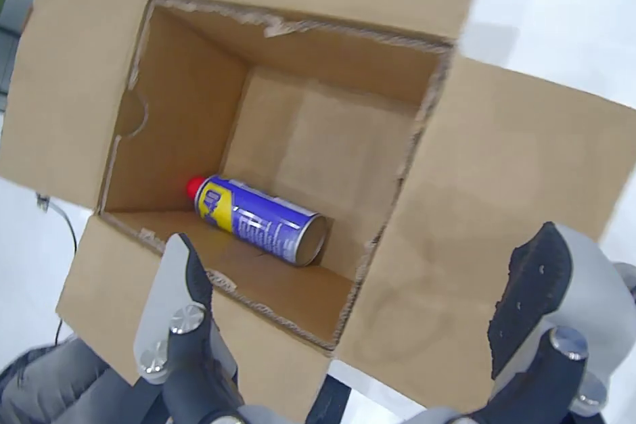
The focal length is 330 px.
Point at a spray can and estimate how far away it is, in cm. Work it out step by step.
Location: (277, 225)
Endpoints: (244, 240), (264, 192)
Span in pixels = √((264 − 244)² + (240 − 192)²) = 52 px
True span ≈ 6.1 cm
Depth = focal length × true span ÷ span in pixels = 330 × 6.1 ÷ 52 = 38.7 cm
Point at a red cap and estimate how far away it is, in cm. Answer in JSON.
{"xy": [195, 183], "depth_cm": 42.8}
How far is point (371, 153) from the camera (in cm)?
38.8
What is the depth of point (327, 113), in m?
0.407
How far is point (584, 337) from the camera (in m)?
0.072
